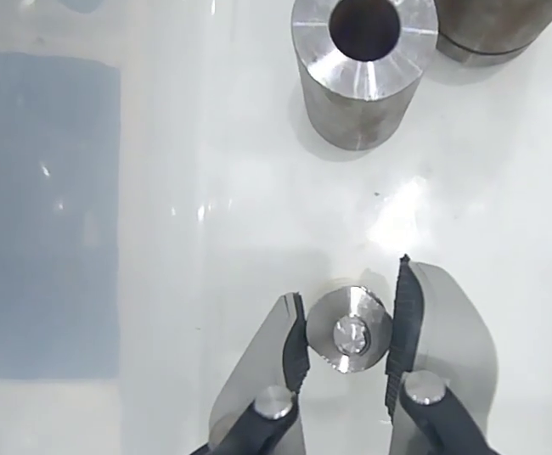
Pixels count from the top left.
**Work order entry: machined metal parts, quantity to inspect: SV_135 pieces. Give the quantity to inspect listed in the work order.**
The quantity to inspect is SV_135 pieces.

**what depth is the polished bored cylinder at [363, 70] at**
About 10.9 centimeters.

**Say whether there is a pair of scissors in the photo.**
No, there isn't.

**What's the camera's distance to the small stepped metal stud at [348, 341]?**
About 10.9 centimeters.

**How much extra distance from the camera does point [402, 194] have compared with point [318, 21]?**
About 4.3 centimeters.

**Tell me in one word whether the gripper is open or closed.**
Open

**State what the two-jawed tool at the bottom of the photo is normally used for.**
It is normally used to grasp and hold objects.

